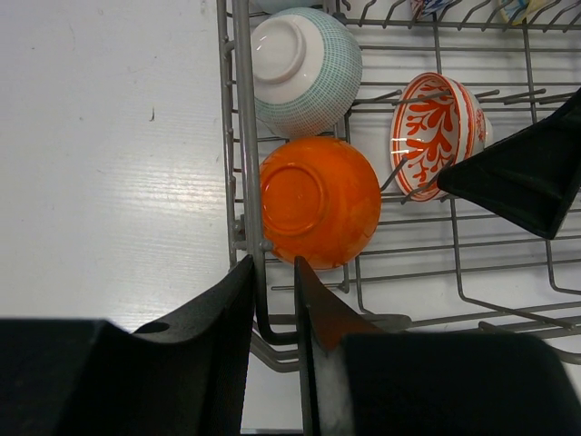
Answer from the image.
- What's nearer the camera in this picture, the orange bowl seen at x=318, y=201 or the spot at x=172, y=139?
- The orange bowl seen at x=318, y=201
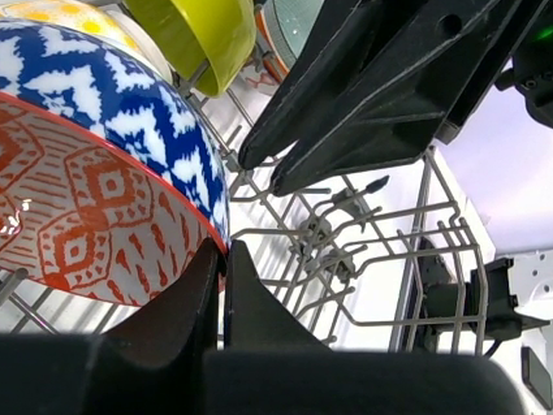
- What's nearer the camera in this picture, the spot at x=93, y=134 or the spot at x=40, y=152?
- The spot at x=93, y=134
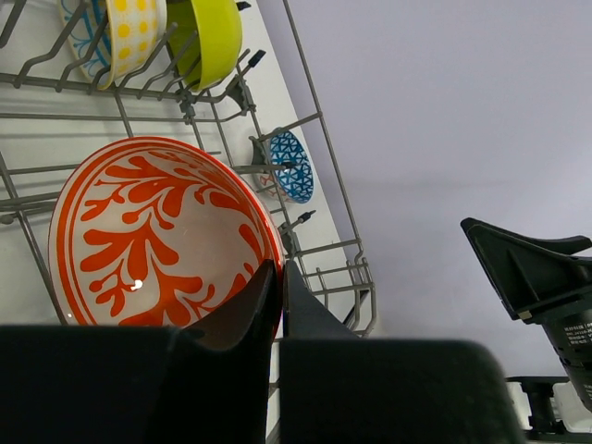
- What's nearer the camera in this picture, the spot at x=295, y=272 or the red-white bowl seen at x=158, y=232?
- The spot at x=295, y=272
